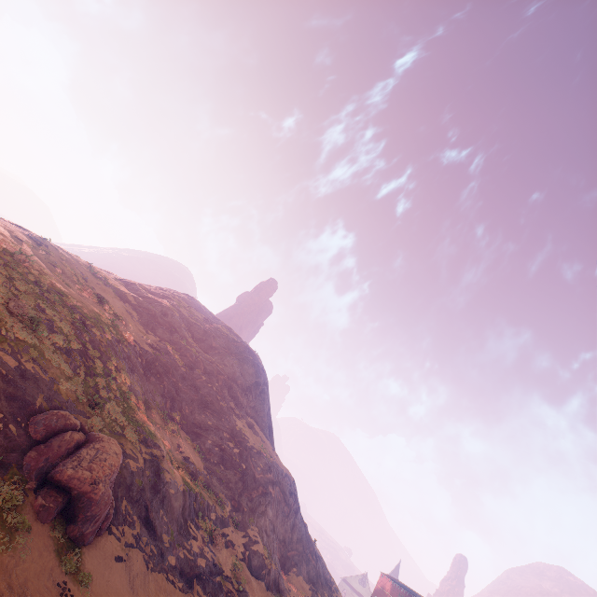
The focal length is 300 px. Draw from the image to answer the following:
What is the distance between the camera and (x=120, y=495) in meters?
15.6

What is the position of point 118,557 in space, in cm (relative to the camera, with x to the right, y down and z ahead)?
(-812, 1171, 1350)

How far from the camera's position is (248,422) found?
140 feet

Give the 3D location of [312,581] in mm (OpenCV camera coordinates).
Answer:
(1665, 32603, 34375)

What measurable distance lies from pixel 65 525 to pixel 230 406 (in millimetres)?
28164

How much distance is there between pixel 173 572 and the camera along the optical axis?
53.4 feet

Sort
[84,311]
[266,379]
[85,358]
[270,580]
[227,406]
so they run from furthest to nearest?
[266,379] → [227,406] → [270,580] → [84,311] → [85,358]

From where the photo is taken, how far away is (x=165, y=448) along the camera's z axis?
22.1 metres

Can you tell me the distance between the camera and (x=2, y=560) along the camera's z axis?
9336 millimetres

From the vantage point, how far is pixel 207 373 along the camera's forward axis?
132 ft

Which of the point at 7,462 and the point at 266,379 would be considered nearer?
the point at 7,462

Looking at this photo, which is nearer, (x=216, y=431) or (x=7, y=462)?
(x=7, y=462)

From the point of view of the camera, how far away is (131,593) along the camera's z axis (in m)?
12.8

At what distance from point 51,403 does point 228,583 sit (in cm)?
1620

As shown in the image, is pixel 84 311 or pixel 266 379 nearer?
pixel 84 311

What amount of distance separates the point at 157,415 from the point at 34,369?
13.8m

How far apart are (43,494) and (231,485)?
1955 centimetres

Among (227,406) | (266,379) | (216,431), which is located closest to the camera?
(216,431)

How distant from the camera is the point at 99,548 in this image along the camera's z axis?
12.9 metres

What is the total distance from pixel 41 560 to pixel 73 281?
23172 millimetres

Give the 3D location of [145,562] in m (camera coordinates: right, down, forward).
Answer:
(-7.60, 13.13, 14.88)

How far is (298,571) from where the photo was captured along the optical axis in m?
33.2

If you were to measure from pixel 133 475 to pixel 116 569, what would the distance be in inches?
186
